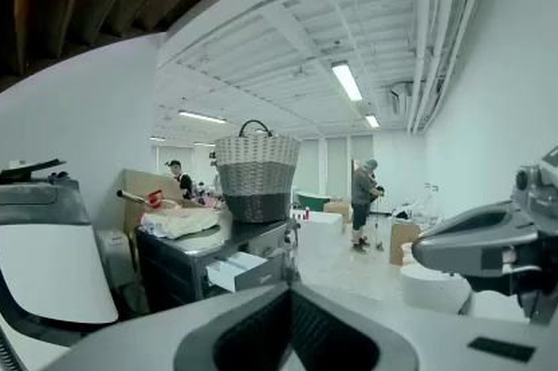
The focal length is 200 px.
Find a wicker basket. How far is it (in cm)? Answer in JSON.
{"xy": [256, 174], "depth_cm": 89.9}
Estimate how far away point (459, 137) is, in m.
2.087
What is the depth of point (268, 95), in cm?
373.1
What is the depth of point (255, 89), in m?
3.422
